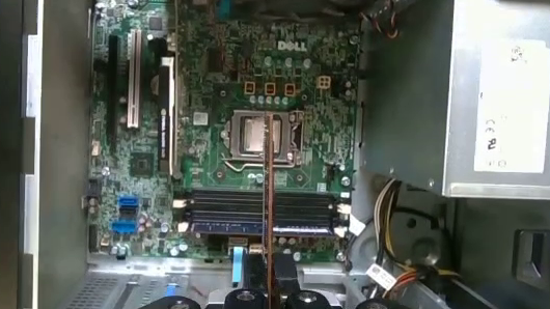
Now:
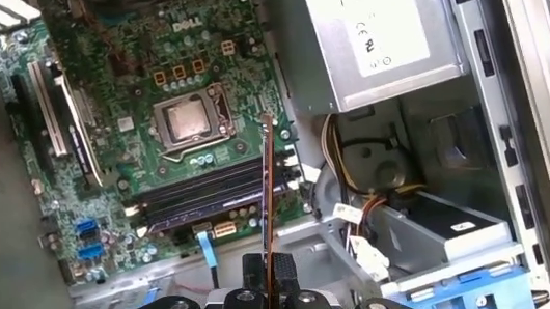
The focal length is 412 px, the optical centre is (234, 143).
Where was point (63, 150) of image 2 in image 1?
[135, 124]
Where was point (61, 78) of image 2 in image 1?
[171, 60]
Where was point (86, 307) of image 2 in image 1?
[100, 278]
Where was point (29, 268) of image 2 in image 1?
[68, 225]
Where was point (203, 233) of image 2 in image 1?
[240, 249]
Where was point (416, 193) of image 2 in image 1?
[452, 281]
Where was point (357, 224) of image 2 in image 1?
[386, 289]
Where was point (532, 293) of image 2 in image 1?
out of view
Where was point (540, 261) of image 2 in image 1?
out of view
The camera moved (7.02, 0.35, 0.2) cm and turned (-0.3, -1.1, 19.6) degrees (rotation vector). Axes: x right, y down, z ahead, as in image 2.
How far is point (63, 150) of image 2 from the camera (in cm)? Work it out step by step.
Match in image 1: (135, 124)
Lens distortion: small
Corrected for the turn = (135, 124) rotated by (0.3, 1.1, -19.6) degrees = (142, 155)
Parallax in x = 142 - 63 = 79 px
Pixels from centre = 142 - 234 = -92 px
Depth = (focal length × move right - pixels from centre × move ahead) / parallax = (412 × 7.02 - (-92) × 0.2) / 79 = (2892.24 - (-18.4)) / 79 = 2910.64 / 79 = 36.8 cm
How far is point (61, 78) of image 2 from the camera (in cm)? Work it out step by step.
Match in image 1: (171, 60)
Lens distortion: small
Corrected for the turn = (171, 60) rotated by (0.3, 1.1, -19.6) degrees = (154, 83)
Parallax in x = 154 - 61 = 93 px
Pixels from centre = 154 - 234 = -80 px
Depth = (focal length × move right - pixels from centre × move ahead) / parallax = (412 × 7.02 - (-80) × 0.2) / 93 = (2892.24 - (-16)) / 93 = 2908.24 / 93 = 31.3 cm
